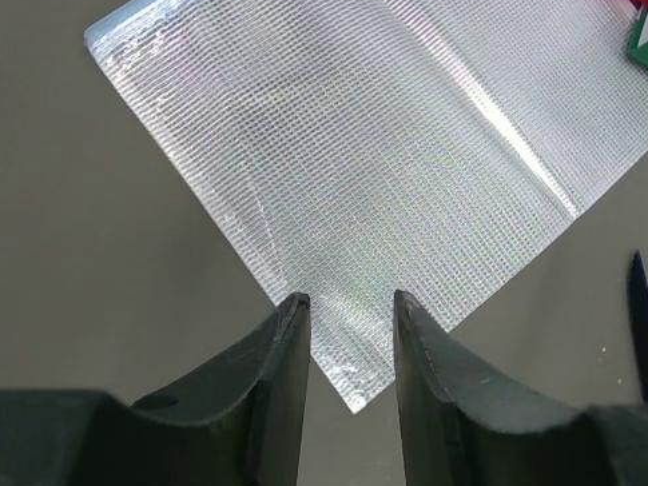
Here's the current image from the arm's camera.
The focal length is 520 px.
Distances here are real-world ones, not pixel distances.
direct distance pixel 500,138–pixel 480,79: 3.9 cm
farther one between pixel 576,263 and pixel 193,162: pixel 576,263
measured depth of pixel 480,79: 31.6 cm
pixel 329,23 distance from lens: 29.8 cm
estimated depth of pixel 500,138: 31.4 cm
